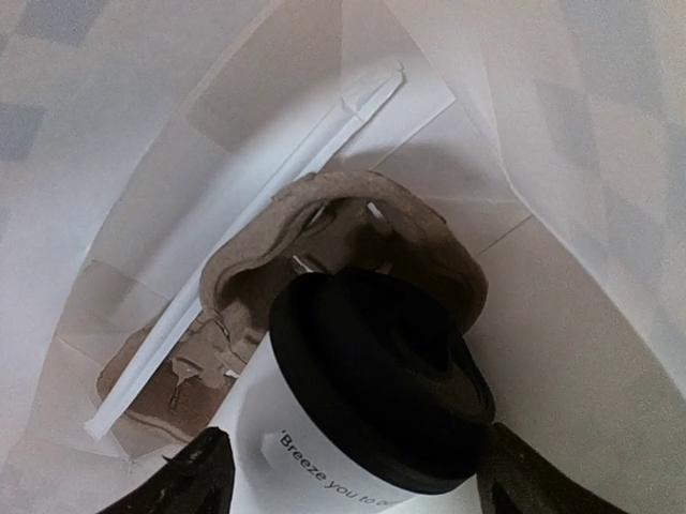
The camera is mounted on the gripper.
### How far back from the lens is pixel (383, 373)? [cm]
8.7cm.

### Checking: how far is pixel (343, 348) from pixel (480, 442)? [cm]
4.9cm.

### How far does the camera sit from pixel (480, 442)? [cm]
8.9cm.

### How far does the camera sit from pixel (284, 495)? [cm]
8.6cm.

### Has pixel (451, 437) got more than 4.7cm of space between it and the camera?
Yes.

